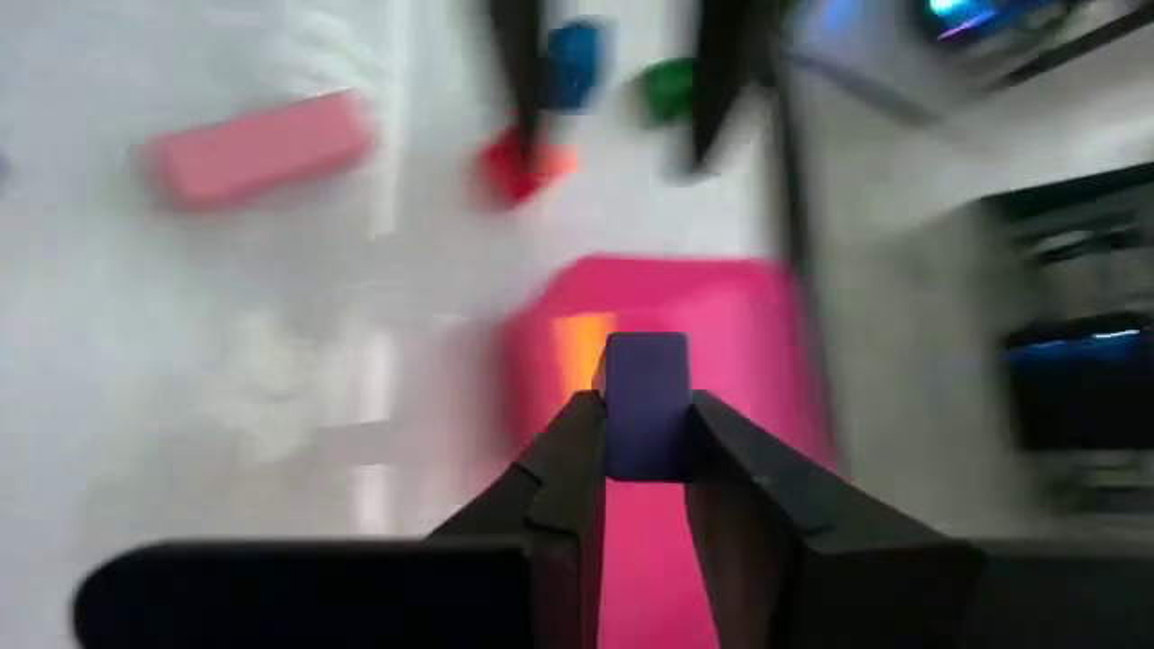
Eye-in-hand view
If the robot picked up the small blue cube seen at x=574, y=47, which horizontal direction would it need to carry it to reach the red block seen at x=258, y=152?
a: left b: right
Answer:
a
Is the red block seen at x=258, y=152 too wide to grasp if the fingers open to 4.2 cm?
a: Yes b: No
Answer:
b
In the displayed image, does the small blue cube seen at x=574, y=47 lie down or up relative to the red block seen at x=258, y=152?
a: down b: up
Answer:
b
